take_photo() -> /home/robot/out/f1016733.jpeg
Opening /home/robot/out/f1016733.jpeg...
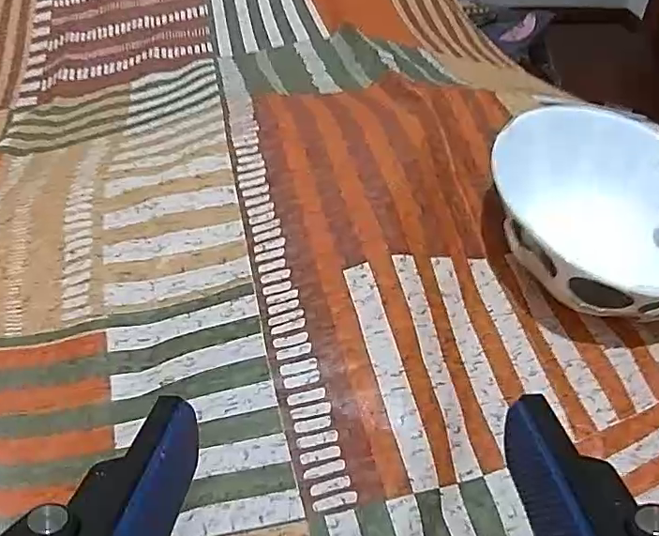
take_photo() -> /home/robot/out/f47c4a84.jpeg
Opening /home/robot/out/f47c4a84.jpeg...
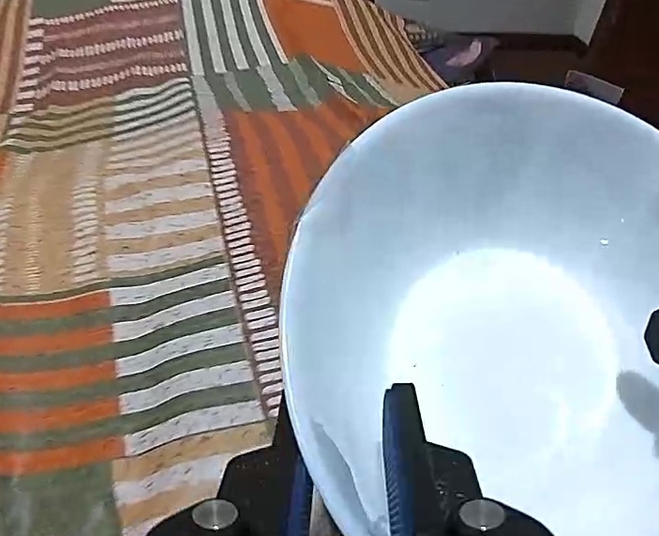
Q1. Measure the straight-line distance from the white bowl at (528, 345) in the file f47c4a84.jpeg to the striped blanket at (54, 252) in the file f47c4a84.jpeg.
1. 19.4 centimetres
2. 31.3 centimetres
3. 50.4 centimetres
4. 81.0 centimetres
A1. 2

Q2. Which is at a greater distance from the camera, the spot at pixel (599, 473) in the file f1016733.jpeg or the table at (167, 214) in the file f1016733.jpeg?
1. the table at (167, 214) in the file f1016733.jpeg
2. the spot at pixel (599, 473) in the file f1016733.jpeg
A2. 1

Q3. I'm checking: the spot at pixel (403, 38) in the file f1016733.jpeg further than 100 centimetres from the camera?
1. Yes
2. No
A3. 2

